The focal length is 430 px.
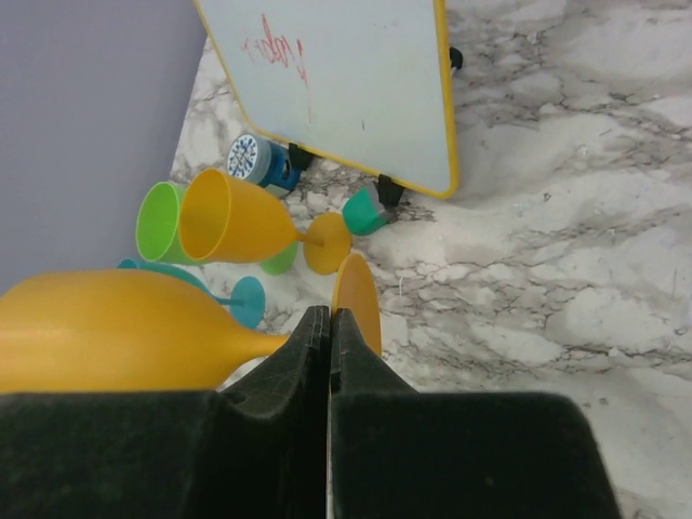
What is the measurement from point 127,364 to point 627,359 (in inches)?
12.85

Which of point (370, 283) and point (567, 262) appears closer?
point (370, 283)

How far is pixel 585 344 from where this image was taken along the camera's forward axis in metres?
0.326

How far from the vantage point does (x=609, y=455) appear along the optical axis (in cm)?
30.8

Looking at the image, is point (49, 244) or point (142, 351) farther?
point (49, 244)

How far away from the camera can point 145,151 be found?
2.538 ft

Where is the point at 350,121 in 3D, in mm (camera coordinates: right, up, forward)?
(2, 137, 412)

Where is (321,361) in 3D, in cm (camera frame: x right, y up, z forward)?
(-0.6, -2.2, 9.4)

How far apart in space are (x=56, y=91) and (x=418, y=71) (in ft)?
2.060

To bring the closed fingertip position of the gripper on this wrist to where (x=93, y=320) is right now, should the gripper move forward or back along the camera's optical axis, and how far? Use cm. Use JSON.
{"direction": "forward", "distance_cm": 2.9}

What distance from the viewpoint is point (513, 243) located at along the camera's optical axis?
371mm

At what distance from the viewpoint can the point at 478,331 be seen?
379 millimetres

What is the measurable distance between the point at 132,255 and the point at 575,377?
30.07 inches

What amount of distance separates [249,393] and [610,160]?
356 millimetres

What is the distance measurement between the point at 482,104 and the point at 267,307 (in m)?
0.350

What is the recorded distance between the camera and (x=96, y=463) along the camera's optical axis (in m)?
0.030

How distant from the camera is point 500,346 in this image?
1.200ft

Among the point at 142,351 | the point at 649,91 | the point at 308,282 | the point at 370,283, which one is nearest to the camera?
the point at 142,351

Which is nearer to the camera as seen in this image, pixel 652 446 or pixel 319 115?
pixel 652 446

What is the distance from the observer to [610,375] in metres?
0.313

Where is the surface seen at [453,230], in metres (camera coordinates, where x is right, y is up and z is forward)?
(0.100, 0.030, 0.407)

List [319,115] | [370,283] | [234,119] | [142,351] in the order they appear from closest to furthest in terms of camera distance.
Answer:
[142,351], [370,283], [319,115], [234,119]

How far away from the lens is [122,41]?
0.705 m

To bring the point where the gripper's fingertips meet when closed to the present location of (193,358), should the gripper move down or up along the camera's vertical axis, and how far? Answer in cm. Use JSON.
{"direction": "down", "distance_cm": 2.1}

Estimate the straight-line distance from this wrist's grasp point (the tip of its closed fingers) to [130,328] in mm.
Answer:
91

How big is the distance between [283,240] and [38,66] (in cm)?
53.0

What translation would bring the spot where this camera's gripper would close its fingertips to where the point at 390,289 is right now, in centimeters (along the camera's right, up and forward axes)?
(4.9, -0.8, 29.3)
